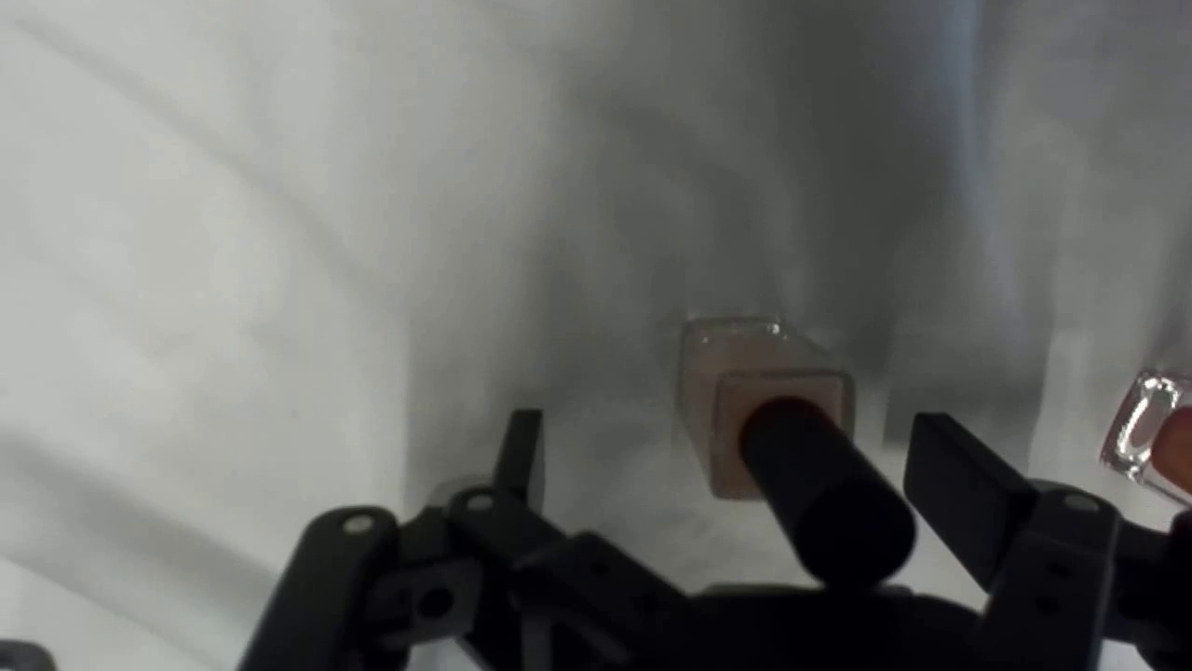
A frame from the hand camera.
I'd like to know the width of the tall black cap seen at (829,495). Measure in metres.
Roughly 0.016 metres
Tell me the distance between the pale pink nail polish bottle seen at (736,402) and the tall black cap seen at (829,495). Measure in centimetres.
Roughly 3.4 centimetres
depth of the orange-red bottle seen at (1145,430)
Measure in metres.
Roughly 0.169 metres
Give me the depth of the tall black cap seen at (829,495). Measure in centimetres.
Roughly 9.3 centimetres
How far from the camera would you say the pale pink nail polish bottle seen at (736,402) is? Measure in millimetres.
Roughly 125 millimetres
